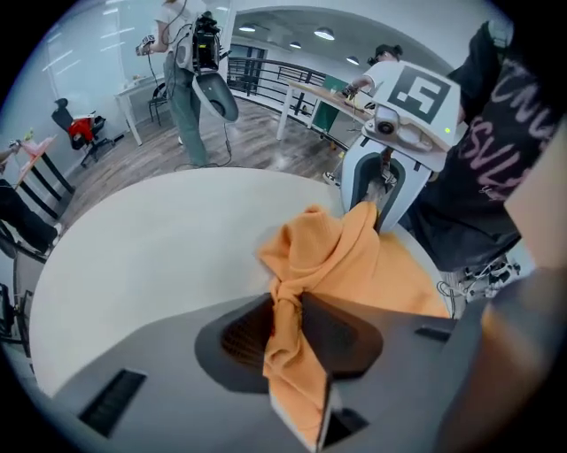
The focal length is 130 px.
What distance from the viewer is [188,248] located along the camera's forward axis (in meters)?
0.116

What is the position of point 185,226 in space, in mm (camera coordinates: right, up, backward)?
(-105, 3, -125)

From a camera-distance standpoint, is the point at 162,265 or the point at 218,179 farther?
the point at 218,179

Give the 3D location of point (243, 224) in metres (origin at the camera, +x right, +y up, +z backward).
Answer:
(-0.044, 0.005, -0.142)

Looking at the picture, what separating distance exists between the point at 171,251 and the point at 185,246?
0.053 ft

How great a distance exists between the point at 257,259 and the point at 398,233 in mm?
259

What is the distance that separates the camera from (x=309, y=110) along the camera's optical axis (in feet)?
6.707

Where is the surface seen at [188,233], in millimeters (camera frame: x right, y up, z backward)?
(-100, -5, -122)

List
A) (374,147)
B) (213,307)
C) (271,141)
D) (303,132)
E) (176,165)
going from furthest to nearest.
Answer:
(303,132) > (271,141) > (176,165) > (374,147) > (213,307)

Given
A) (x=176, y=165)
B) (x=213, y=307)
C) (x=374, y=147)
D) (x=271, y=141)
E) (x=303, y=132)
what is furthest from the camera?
(x=303, y=132)

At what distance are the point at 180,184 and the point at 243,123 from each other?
7.046ft

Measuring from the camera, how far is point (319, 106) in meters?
1.640

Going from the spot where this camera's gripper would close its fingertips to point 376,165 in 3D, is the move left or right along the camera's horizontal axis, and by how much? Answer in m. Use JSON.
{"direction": "right", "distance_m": 0.116}

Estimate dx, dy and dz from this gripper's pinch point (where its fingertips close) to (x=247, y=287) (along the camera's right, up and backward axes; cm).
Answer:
(-4.1, -0.1, -0.6)

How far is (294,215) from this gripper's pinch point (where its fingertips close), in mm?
87

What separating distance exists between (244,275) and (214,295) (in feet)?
0.107

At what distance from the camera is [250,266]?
0.125m

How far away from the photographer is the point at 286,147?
1536 millimetres

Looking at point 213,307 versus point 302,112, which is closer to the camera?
point 213,307

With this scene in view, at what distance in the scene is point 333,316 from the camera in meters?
0.063

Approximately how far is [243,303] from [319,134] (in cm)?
263.5

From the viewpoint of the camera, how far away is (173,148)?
3.631 ft

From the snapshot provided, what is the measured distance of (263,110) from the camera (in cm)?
203.4

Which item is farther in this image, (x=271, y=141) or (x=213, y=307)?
(x=271, y=141)

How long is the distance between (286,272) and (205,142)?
177.8cm

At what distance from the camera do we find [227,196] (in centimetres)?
15.2
